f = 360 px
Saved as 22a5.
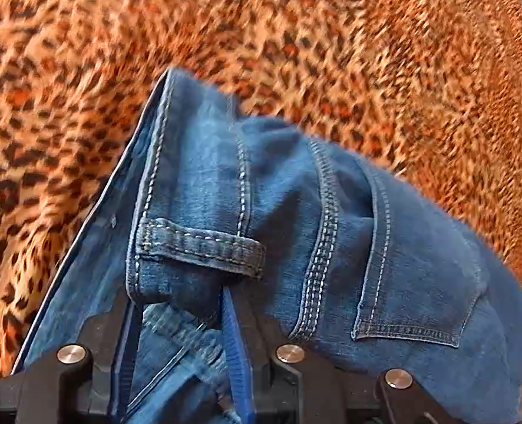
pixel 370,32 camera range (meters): 0.34
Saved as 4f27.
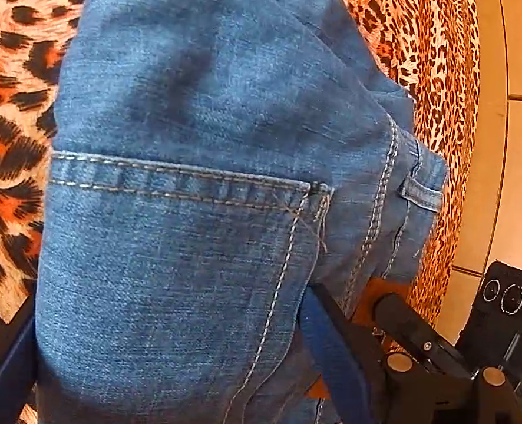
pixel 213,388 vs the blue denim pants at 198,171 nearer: blue denim pants at 198,171
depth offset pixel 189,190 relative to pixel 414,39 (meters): -0.23
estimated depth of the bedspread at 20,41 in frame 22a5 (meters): 0.17
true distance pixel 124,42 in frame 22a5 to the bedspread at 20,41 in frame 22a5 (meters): 0.07
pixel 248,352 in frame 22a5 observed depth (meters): 0.08
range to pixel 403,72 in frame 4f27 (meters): 0.30
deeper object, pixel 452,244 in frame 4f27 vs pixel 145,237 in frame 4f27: pixel 452,244 in frame 4f27
